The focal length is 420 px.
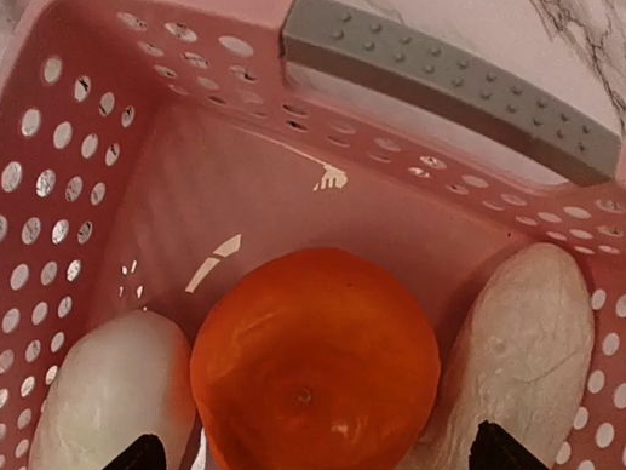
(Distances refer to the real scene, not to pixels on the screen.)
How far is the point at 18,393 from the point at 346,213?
139mm

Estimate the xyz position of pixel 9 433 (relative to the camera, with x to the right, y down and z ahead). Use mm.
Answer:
(-110, 70, 111)

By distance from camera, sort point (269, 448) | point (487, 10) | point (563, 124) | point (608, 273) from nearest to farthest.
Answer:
point (563, 124) → point (269, 448) → point (608, 273) → point (487, 10)

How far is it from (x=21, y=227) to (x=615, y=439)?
196mm

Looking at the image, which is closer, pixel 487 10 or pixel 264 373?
pixel 264 373

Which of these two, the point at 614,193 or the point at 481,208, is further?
the point at 481,208

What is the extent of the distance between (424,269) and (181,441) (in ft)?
0.36

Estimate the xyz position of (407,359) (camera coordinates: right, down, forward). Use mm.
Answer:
(25, 33, 105)

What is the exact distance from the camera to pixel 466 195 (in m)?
0.14

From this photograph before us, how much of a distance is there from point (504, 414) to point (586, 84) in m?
0.15

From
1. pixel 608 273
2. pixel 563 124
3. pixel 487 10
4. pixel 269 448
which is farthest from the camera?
pixel 487 10

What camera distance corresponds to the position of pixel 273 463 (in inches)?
4.12

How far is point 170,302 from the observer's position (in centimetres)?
15.6

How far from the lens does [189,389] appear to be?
122 millimetres

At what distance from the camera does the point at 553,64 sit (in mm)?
161

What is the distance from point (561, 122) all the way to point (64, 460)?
6.69 inches

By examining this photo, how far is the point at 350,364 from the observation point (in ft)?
0.34

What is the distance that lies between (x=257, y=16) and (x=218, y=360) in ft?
0.28

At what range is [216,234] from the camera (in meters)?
0.16

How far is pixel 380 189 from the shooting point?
15.6cm

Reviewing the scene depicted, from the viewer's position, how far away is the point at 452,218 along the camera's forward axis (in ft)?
0.51

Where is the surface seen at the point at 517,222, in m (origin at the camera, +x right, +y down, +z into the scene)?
(0.076, -0.005, 0.142)

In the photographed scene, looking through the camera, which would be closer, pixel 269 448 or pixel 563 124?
pixel 563 124
